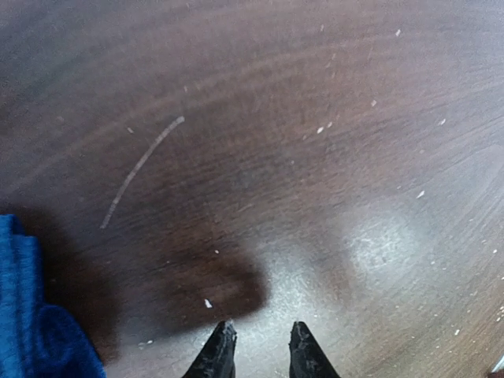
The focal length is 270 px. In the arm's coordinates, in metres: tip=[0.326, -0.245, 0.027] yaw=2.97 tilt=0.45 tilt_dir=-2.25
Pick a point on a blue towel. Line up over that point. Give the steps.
Blue towel: at (57, 356)
Spot straight below the gripper: (252, 314)
Gap right in the image: about -0.084 m
Gap up in the image: about -0.008 m
Image right, in the arm's axes = (cos(yaw), sin(yaw)) = (cos(2.97), sin(2.97)) = (-0.985, 0.171)
Image up, in the arm's axes = (-sin(yaw), cos(yaw)) = (-0.171, -0.985)
Move = gap right * image right + gap up * image up = -0.084 * (-0.985, 0.171) + (-0.008) * (-0.171, -0.985) = (0.084, -0.006) m
Goal = tip + move = (0.326, -0.245) + (0.084, -0.006) = (0.410, -0.251) m
Distance to move = sqrt(0.084^2 + (-0.006)^2) = 0.084 m
Lined up before moving (within 0.02 m)? 0.084 >= 0.02, so no
